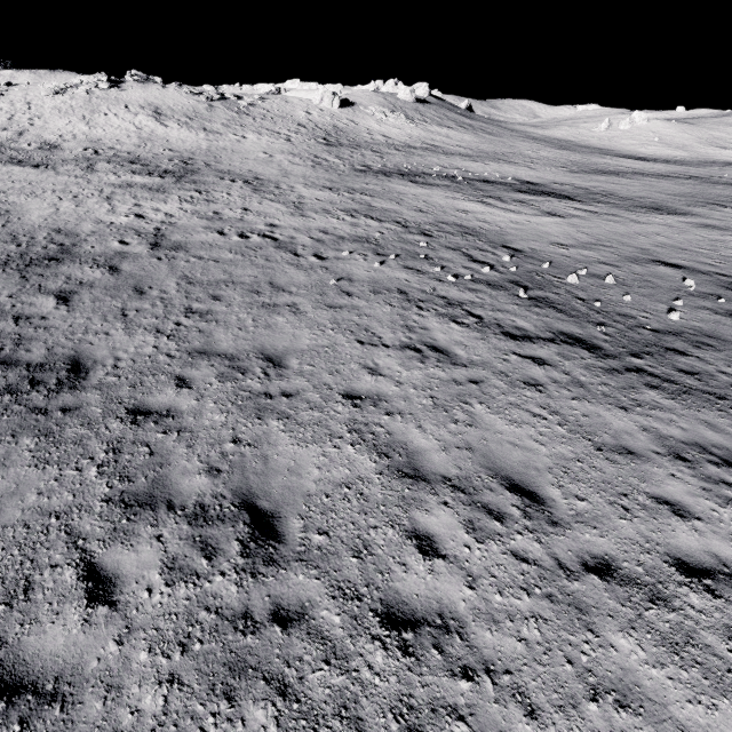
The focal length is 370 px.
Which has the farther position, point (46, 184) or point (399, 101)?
point (399, 101)

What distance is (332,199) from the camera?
21.9 metres

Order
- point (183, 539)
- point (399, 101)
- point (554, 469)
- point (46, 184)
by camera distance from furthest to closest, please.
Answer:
point (399, 101), point (46, 184), point (554, 469), point (183, 539)

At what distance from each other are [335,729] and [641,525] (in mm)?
4969

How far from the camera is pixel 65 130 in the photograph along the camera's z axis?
3406 cm

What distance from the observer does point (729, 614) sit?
4.56 m

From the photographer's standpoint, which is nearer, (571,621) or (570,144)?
(571,621)

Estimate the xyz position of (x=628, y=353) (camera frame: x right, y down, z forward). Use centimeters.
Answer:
(684, -31, 953)

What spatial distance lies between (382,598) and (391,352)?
5563 millimetres

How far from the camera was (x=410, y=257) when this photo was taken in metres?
14.7

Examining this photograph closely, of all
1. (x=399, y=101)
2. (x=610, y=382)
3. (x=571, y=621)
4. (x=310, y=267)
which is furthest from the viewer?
(x=399, y=101)

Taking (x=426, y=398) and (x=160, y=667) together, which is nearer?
(x=160, y=667)

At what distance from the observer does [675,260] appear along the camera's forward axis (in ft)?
53.2

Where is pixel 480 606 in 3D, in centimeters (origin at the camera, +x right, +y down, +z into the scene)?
(142, 298, 452)

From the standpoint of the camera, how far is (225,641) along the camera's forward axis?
13.4ft

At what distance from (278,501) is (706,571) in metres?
6.04

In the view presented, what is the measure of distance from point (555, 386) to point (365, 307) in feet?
18.2

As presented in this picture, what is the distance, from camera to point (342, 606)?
4441 mm

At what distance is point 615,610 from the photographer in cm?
456

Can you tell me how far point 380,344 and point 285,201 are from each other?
15259 mm

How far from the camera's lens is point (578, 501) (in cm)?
580

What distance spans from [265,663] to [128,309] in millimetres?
9674

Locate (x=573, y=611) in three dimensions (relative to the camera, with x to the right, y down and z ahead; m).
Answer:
(2.57, 3.03, 4.53)
